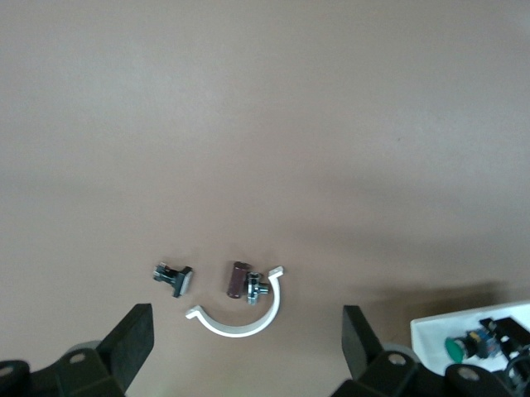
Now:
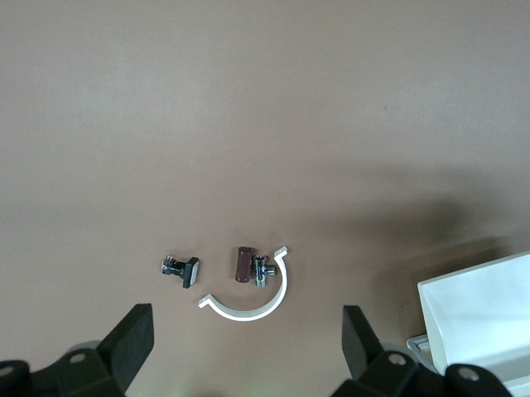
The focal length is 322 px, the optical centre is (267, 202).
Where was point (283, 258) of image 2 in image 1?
[278, 278]
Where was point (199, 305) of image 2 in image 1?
[187, 316]
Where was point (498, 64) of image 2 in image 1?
[516, 109]
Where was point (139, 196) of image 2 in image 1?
[139, 199]
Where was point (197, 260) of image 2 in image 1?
[190, 269]
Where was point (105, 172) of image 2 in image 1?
[107, 171]
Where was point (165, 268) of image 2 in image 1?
[157, 274]
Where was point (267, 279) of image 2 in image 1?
[259, 298]
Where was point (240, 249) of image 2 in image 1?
[235, 264]
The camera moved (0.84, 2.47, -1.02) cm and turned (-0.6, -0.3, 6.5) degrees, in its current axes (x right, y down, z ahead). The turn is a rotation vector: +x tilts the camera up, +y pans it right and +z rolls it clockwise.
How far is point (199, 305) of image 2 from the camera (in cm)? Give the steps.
Same point in image 1: (187, 316)
Lens distortion: small
With the camera's turn undone = (187, 316) rotated by (0.6, 0.3, -6.5) degrees = (202, 320)
Disparity in y = 320 - 305 = 15 px
Pixels from centre = 320 - 202 = 118 px
Depth = (focal length × move down - pixels from centre × move ahead) / disparity = (322 × 2.47 - 118 × (-1.02)) / 15 = (795.34 - (-120.36)) / 15 = 915.7 / 15 = 61.0 cm
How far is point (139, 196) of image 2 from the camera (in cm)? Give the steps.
Same point in image 1: (139, 199)
Lens distortion: small
With the camera's turn undone = (139, 199) rotated by (0.6, 0.3, -6.5) degrees = (141, 210)
Disparity in y = 210 - 196 = 14 px
Pixels from centre = 210 - 202 = 8 px
Depth = (focal length × move down - pixels from centre × move ahead) / disparity = (322 × 2.47 - 8 × (-1.02)) / 14 = (795.34 - (-8.16)) / 14 = 803.5 / 14 = 57.4 cm
